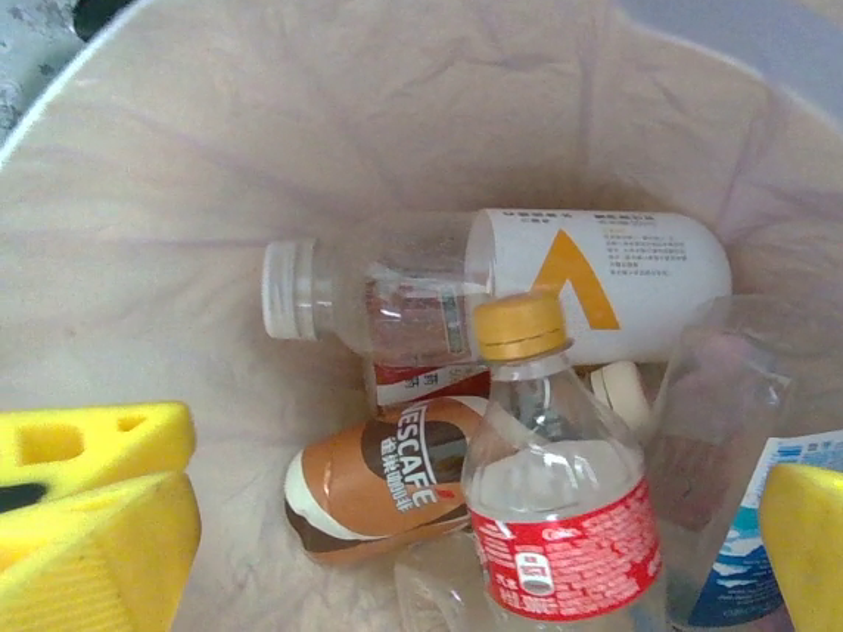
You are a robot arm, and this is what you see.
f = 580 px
> Determine whether a 10cm forward translation of the gripper moves the fingertips beyond the point level with the red-labelled bottle at (553, 492). (Y/N)
Y
> left or right: gripper position relative to the white bottle at (604, 279) in the image?
Left
> To place the white bottle at (604, 279) at the blue-labelled bottle at (744, 523), which direction across the image would it travel, left or right?
Right
> In this photo, is the red-labelled bottle at (553, 492) on the left or the right side of the gripper?
Right
> Starting at the blue-labelled bottle at (744, 523) in the picture, would you move down or up to reach the white bottle at (604, 279)?
Up
> Relative to where the red-labelled bottle at (553, 492) is in the frame, is the white bottle at (604, 279) up or down?
Up
